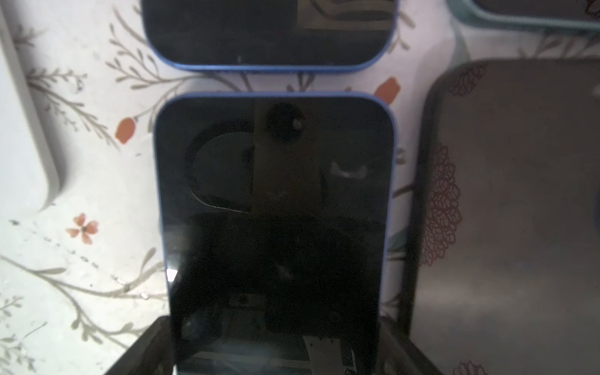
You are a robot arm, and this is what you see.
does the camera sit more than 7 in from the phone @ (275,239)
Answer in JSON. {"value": false}
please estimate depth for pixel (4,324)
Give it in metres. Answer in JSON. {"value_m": 0.091}
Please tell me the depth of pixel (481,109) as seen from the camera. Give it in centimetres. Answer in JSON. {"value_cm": 7.9}
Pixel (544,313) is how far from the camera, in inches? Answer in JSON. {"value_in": 3.7}
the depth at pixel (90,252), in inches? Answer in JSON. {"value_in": 3.4}
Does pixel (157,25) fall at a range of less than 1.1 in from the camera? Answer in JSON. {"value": false}
